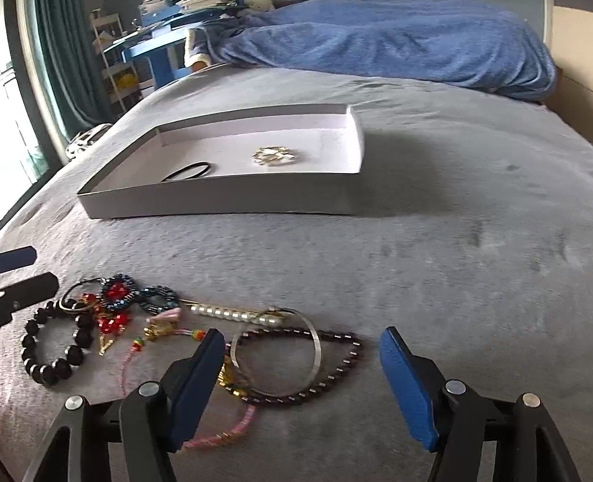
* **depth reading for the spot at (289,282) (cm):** 17.3
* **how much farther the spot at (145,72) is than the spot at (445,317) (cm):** 150.5
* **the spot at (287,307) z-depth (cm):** 15.9
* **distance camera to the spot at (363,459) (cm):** 9.1
